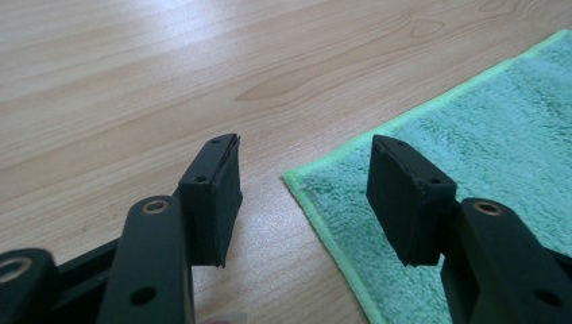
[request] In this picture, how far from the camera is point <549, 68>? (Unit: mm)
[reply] 188
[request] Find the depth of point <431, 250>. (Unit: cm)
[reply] 7.6
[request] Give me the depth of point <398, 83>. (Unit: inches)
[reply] 6.5
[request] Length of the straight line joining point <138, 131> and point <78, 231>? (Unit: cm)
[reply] 4.7
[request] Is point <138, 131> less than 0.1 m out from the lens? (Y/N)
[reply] N
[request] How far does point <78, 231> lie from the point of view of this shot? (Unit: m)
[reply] 0.109
